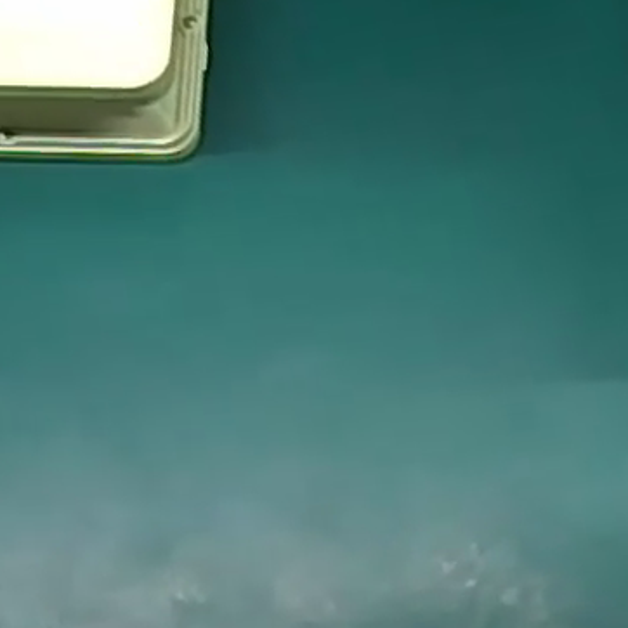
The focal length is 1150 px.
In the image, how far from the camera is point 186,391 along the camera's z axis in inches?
11.73

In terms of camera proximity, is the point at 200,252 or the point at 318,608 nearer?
the point at 318,608

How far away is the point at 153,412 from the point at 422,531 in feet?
0.24

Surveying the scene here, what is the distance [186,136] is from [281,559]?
114 mm

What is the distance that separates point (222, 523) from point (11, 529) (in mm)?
52

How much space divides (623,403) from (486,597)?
0.06 metres

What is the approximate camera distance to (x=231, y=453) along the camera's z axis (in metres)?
0.29

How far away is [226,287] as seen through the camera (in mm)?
305

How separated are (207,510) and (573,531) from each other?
9.0 centimetres

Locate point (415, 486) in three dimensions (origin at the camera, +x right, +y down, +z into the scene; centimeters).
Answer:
(2.5, 4.3, 28.6)

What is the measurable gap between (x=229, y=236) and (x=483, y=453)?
3.49 inches

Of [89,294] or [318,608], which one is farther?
[89,294]

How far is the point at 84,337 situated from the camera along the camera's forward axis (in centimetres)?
30.7

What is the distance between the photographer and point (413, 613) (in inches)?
10.89

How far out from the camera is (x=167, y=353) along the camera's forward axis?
0.30 metres

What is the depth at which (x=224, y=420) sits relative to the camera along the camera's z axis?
0.968 feet

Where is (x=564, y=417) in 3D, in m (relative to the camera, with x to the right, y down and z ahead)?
(0.064, 0.026, 0.289)

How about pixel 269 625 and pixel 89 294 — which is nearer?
pixel 269 625

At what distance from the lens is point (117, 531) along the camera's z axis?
0.29m

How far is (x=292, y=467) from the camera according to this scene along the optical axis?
0.29 meters

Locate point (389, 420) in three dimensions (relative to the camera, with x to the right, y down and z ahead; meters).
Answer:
(0.019, 0.027, 0.291)
